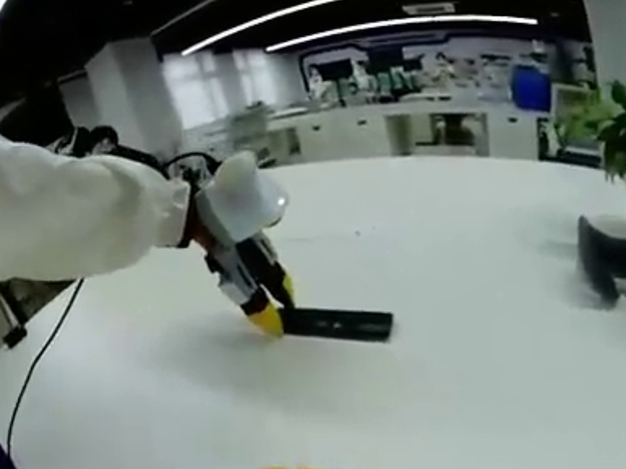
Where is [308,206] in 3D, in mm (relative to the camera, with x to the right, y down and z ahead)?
(-9, -62, 772)

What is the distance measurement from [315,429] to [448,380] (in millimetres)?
133

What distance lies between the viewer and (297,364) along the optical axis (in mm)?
341

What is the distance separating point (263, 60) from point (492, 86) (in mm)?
3571

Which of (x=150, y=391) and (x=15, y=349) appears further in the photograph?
(x=15, y=349)

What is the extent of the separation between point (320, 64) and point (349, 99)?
2.796 feet

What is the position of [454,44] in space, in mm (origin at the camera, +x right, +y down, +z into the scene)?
(2009, -2789, 4038)

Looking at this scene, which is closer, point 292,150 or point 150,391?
point 150,391

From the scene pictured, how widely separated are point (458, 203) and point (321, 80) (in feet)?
16.021

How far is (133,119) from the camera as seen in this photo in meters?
3.189

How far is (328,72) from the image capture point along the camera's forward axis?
16.093 feet

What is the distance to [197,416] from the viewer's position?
11.54 inches

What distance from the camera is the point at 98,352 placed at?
42.5cm

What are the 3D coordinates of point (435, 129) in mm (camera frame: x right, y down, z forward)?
(1077, -968, 2809)

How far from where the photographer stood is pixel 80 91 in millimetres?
3235

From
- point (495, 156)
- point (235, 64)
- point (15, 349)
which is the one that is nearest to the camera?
point (15, 349)

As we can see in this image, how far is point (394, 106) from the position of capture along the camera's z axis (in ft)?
8.027

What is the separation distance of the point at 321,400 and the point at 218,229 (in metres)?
0.188

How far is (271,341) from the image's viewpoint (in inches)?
15.07

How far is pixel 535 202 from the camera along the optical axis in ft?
1.981

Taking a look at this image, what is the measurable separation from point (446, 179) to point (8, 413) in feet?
3.314

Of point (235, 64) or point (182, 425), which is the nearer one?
point (182, 425)

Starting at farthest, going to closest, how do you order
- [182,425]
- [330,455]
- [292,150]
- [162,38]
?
[162,38]
[292,150]
[182,425]
[330,455]
